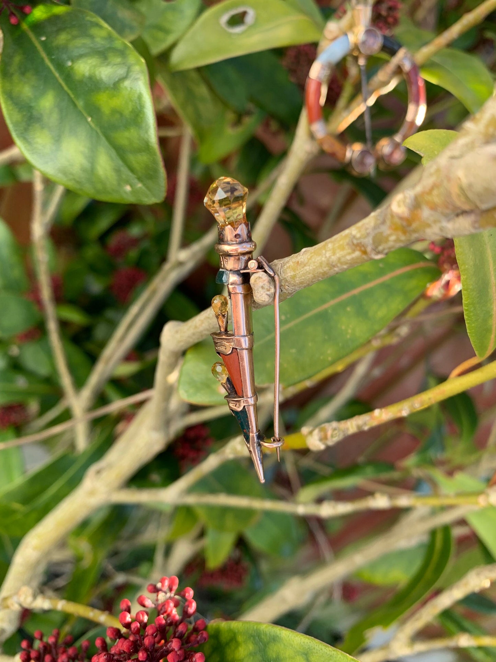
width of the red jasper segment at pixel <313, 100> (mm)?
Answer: The real-world width of the red jasper segment at pixel <313, 100> is close to 4 millimetres.
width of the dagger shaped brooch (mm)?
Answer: The real-world width of the dagger shaped brooch is close to 12 millimetres.
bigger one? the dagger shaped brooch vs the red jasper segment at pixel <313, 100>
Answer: Between the dagger shaped brooch and the red jasper segment at pixel <313, 100>, the physically larger object is the dagger shaped brooch.
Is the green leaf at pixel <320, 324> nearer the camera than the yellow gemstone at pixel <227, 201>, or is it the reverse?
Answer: The nearer to the camera, of the green leaf at pixel <320, 324> and the yellow gemstone at pixel <227, 201>, is the yellow gemstone.
